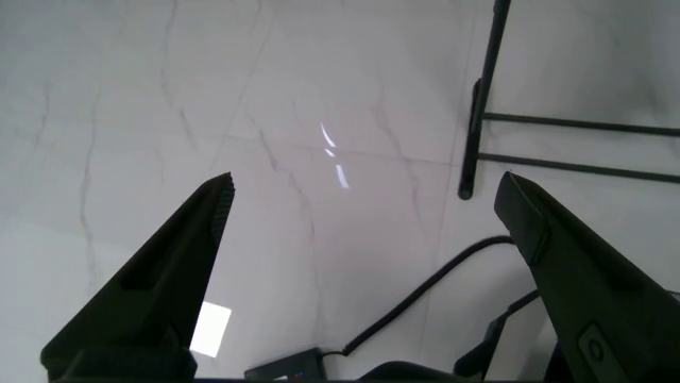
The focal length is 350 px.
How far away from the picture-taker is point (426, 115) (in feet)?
3.651

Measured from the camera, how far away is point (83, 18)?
5.530ft

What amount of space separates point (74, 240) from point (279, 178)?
0.768 m

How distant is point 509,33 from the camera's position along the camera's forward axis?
1.154 m

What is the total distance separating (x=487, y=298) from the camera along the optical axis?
886 mm

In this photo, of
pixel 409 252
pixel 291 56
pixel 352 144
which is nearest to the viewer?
pixel 409 252

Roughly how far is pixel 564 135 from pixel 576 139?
0.105 feet

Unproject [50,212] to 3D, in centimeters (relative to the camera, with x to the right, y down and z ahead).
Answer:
(-106.3, 6.8, 127.2)

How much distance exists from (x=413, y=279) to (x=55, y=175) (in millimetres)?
1394

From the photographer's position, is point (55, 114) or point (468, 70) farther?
point (55, 114)

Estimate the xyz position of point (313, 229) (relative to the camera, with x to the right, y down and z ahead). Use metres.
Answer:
(-0.068, 0.107, 1.047)

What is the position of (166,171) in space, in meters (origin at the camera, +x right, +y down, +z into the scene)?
(-0.607, -0.079, 1.228)

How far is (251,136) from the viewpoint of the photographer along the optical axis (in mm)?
1216

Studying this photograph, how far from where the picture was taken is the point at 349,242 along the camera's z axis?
101.2 centimetres

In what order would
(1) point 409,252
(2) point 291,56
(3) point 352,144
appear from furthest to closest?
(2) point 291,56, (3) point 352,144, (1) point 409,252

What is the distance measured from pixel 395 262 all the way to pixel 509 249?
0.991 feet

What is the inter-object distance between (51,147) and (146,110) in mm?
431

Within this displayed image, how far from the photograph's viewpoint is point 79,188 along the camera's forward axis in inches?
50.51

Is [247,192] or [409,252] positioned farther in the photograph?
[247,192]

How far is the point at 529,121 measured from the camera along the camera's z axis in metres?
1.029

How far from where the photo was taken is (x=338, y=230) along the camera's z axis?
40.61 inches

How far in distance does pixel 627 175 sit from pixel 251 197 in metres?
1.082

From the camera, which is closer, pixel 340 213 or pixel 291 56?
pixel 340 213
